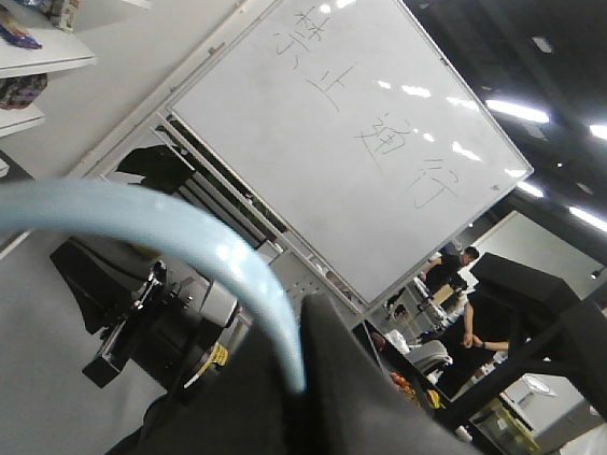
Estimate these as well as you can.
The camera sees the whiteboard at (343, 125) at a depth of 200 centimeters.
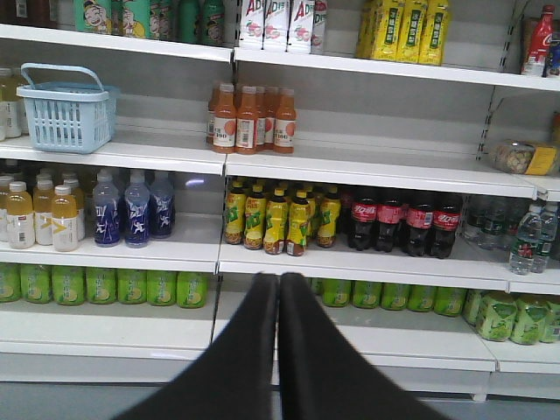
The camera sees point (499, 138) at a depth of 153 centimeters.
